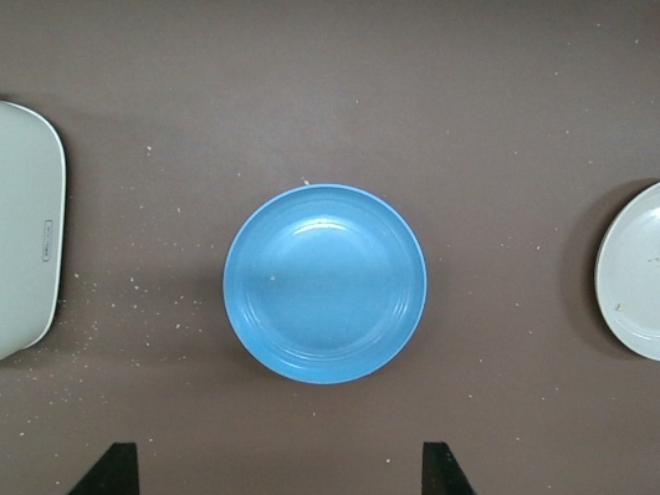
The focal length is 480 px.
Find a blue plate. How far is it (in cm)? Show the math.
Pixel: (325, 284)
Edge pixels: (223, 284), (426, 284)
Size in the image = 426 - 223 = 203 px
Physical size ≈ 19.8 cm
Distance from the camera = focal length × physical size / size in the image = 480 × 19.8 / 203 = 46.8 cm
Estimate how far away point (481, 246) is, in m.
0.497
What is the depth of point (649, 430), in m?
0.539
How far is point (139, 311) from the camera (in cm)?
48.4
